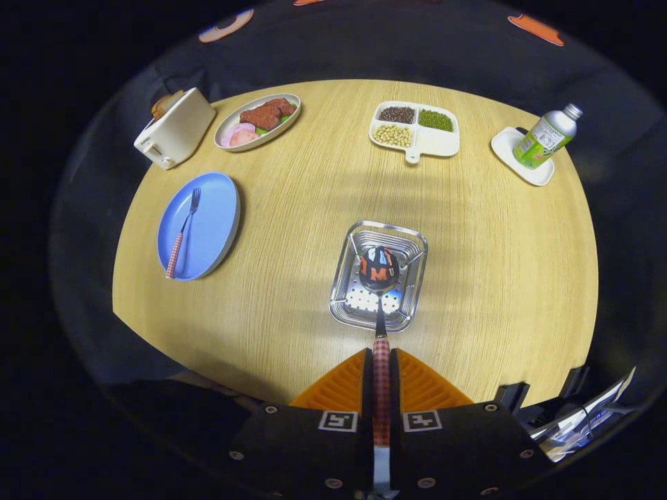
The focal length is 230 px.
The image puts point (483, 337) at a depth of 23.6 cm.
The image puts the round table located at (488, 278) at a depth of 25.6 cm.
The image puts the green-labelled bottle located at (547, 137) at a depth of 19.5 cm.
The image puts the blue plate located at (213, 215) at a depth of 36.3 cm.
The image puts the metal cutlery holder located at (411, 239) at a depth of 28.8 cm.
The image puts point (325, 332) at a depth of 28.3 cm.
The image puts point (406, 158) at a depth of 33.0 cm.
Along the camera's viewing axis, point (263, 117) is 39.5 cm out.
